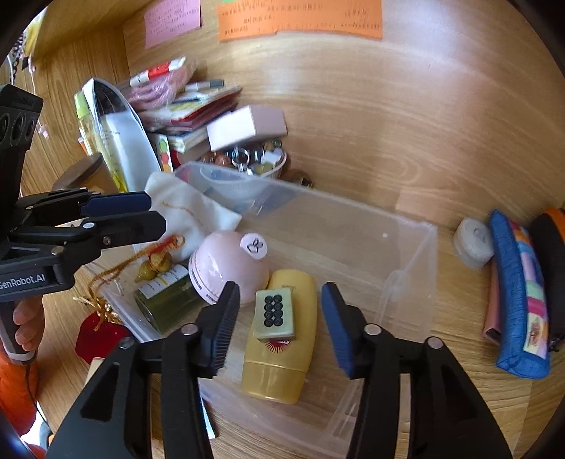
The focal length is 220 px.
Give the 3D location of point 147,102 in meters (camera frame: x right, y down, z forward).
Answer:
(-0.172, -0.173, 0.206)

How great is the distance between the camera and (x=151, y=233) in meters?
0.116

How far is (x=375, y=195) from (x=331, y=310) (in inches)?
8.75

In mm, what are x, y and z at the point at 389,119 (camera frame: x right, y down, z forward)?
(124, -129, 197)

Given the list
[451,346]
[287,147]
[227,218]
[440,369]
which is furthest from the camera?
[287,147]

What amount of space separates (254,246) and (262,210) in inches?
3.04

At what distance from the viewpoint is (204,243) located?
154 mm

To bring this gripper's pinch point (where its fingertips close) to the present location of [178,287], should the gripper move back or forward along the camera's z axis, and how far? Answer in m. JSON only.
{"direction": "forward", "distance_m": 0.021}

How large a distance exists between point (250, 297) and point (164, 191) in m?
0.131

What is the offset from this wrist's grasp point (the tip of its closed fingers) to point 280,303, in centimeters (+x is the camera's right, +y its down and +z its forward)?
(0.0, 0.8, 0.7)

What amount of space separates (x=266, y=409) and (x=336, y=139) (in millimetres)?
288

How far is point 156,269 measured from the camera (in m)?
0.153

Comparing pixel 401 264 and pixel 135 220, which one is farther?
pixel 401 264

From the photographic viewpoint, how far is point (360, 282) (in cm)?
19.5

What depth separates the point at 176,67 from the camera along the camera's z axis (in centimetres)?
20.1

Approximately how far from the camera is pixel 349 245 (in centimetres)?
18.9

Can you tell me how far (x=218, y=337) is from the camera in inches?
2.91

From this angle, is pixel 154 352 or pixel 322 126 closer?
pixel 154 352

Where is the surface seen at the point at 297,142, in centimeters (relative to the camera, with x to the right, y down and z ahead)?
(2.4, -12.3, 27.4)

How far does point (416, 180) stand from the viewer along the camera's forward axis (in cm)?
22.6

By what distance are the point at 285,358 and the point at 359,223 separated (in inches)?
4.58

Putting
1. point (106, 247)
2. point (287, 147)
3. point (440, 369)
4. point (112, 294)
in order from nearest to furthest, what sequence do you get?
point (440, 369) → point (106, 247) → point (112, 294) → point (287, 147)

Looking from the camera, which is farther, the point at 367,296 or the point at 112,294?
the point at 367,296

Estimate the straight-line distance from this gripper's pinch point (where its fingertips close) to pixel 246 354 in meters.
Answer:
0.054

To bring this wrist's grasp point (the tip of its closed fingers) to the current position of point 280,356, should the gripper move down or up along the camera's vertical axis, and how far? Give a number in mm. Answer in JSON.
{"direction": "down", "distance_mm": 44}

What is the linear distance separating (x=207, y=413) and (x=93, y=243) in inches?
5.67

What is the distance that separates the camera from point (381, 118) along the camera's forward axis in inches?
7.90
